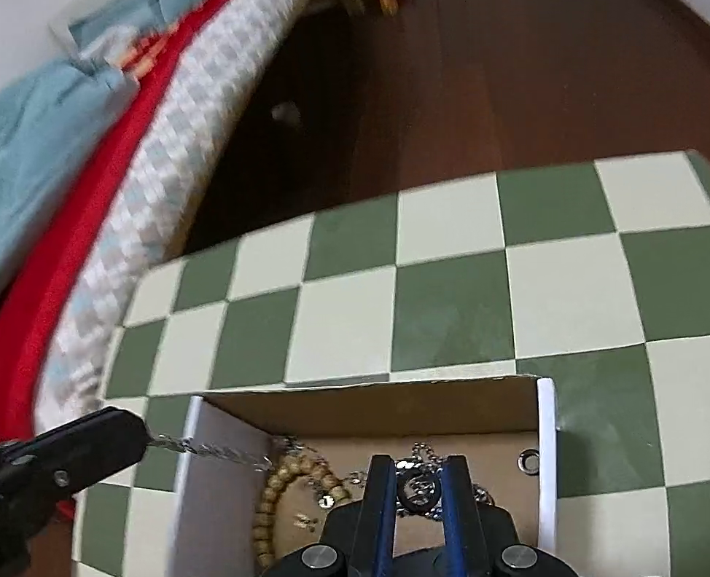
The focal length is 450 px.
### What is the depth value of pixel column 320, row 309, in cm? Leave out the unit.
32.3

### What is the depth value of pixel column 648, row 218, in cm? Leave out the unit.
25.1

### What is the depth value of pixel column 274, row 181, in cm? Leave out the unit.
129.1

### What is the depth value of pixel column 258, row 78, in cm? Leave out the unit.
89.3

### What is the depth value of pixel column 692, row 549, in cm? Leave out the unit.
14.3

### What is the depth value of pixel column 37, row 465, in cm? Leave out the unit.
10.3

